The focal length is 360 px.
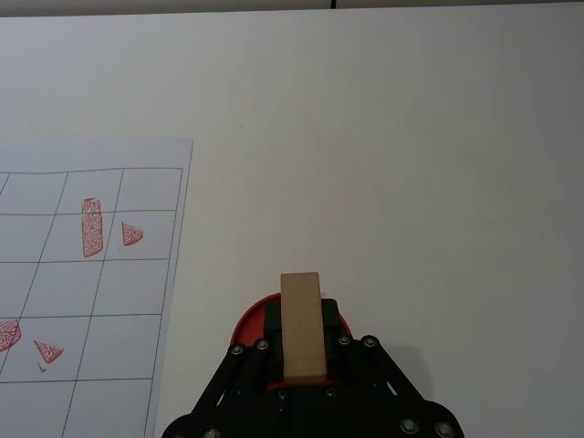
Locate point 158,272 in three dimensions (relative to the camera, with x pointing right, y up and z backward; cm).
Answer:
(-7.9, -3.2, -21.5)

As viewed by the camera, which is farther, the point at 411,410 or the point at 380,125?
the point at 380,125

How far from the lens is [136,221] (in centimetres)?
23.0

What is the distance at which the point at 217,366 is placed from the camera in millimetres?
191

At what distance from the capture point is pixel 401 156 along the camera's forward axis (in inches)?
10.19

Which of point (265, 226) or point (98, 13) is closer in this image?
point (265, 226)

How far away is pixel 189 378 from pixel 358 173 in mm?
166

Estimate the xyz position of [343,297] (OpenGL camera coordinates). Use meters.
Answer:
(0.031, -0.046, -0.210)

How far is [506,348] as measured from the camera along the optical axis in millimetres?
198

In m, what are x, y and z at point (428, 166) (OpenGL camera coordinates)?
(0.098, 0.038, -0.256)

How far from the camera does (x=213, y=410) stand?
0.107 metres

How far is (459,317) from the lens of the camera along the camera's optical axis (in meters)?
0.206

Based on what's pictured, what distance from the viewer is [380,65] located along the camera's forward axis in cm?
29.6

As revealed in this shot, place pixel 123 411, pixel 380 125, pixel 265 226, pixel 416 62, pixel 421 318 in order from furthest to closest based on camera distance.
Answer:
1. pixel 416 62
2. pixel 380 125
3. pixel 265 226
4. pixel 421 318
5. pixel 123 411

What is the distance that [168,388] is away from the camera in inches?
7.30

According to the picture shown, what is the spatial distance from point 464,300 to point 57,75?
1.119ft

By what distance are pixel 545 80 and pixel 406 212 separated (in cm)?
18.0

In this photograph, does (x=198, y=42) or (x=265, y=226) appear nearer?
(x=265, y=226)

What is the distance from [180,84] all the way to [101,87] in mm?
62

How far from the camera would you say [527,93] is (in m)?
0.287

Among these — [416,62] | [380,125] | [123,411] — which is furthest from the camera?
[416,62]

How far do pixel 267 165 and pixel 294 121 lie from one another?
4.4 cm

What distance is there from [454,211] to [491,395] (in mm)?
111
